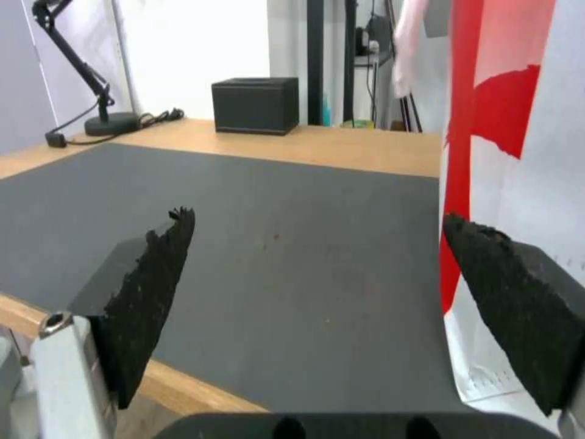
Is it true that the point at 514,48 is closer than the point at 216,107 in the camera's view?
Yes

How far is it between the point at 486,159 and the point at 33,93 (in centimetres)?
141.8

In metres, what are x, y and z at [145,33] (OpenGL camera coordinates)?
(-0.483, 0.454, -0.952)

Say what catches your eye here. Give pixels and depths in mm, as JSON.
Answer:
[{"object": "bag", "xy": [524, 153], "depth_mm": 163}]

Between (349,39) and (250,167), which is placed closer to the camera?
(250,167)

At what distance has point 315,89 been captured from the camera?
93.7cm

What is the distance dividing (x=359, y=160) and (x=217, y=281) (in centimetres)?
37.8

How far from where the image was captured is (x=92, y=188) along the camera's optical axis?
0.54m

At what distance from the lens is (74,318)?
0.07 metres

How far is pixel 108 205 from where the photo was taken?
0.48 m

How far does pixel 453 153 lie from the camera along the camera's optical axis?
190 millimetres

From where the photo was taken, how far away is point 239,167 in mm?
588

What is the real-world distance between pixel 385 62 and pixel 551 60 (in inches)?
95.73

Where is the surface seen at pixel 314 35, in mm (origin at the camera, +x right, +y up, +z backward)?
(56, 416, -887)

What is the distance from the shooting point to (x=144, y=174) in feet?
1.91

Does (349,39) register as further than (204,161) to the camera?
Yes

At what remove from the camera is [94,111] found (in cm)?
109.5

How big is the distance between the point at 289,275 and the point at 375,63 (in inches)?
68.55
